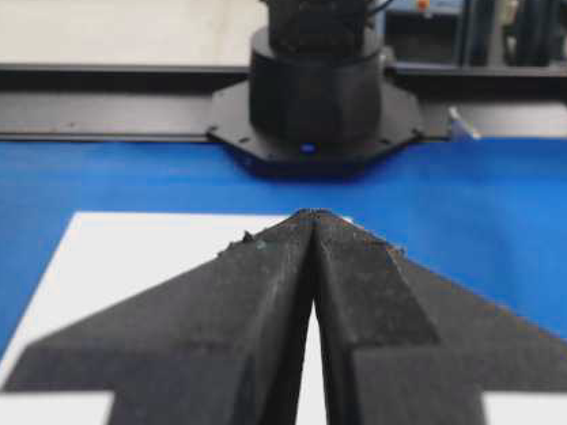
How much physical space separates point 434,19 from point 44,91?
6.324ft

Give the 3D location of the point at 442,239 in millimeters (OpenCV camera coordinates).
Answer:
(123, 21, 670)

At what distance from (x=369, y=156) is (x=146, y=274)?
0.233 m

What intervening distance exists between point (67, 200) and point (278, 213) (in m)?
0.176

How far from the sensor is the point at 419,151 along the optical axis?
78.8 cm

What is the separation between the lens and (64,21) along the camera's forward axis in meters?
2.894

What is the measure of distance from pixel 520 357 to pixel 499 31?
76.44 inches

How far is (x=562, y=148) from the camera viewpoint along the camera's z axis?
0.776 m

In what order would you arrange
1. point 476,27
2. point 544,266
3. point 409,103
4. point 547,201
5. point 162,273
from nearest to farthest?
point 544,266 → point 162,273 → point 547,201 → point 409,103 → point 476,27

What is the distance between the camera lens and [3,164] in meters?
0.776

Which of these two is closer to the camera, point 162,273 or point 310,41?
point 162,273

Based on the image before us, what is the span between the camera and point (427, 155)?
78.3 centimetres

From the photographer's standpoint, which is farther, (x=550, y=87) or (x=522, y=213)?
(x=550, y=87)

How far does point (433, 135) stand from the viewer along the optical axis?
0.811 metres

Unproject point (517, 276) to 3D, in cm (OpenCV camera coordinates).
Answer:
(3.9, 1.1, 14.4)

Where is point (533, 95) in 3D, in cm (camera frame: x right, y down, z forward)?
(26.1, -12.2, 89.7)

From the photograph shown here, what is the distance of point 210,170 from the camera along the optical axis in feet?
2.509

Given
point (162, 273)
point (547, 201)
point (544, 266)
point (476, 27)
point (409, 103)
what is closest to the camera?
point (544, 266)

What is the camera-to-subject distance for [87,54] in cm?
263.7

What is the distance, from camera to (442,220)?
0.692 metres

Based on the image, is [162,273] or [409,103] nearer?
[162,273]

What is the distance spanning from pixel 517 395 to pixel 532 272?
8.0 cm

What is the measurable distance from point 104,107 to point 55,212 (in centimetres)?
20.3
